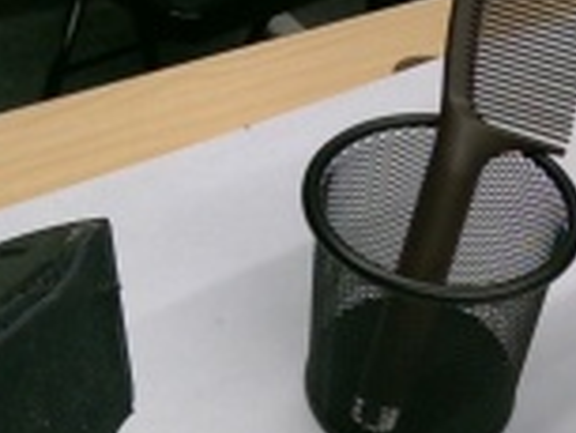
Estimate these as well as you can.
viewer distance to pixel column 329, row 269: 258 mm
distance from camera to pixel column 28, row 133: 476 mm
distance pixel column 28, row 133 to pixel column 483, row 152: 284 mm
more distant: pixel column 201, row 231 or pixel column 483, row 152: pixel column 201, row 231
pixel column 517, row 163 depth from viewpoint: 281 mm
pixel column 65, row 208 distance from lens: 400 mm
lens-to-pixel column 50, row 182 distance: 446 mm
